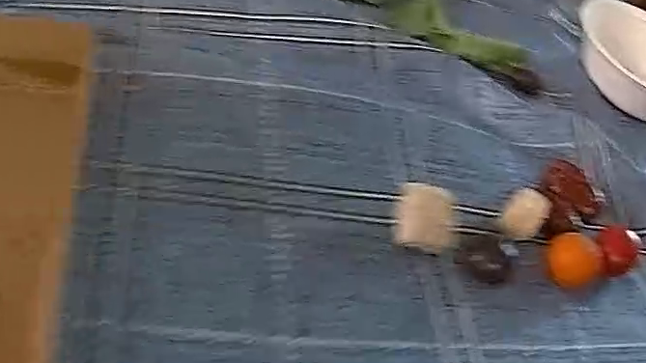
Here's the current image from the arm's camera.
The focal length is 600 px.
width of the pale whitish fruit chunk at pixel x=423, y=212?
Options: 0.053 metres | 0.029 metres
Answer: 0.029 metres
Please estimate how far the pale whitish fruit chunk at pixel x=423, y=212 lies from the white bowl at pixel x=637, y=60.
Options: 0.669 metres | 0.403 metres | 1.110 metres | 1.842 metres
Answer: 0.403 metres
